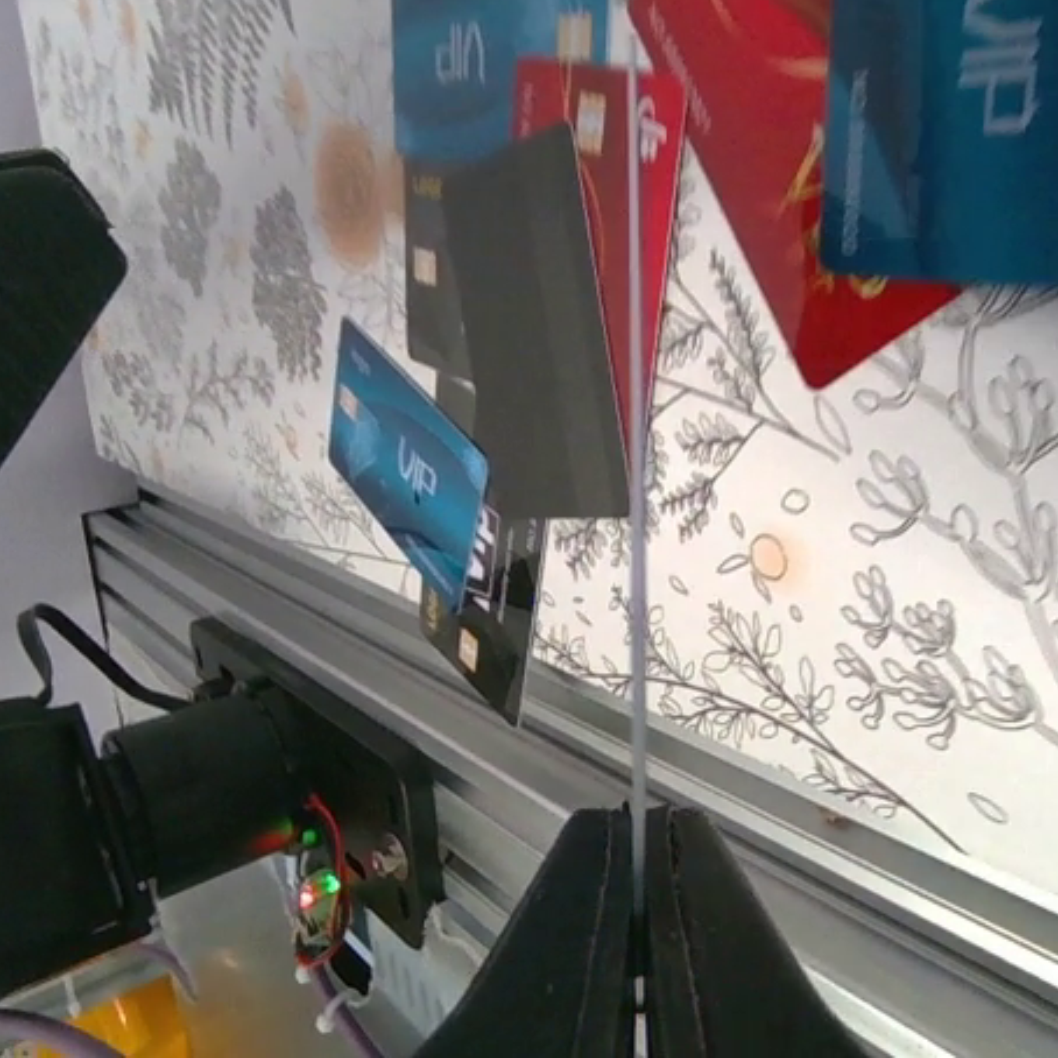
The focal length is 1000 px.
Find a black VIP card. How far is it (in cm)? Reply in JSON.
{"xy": [516, 217], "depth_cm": 23.0}
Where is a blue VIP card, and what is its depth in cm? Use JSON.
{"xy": [1003, 61], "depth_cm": 13.8}
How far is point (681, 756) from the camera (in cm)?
22.5
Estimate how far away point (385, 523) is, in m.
0.312
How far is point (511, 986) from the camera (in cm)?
6.1
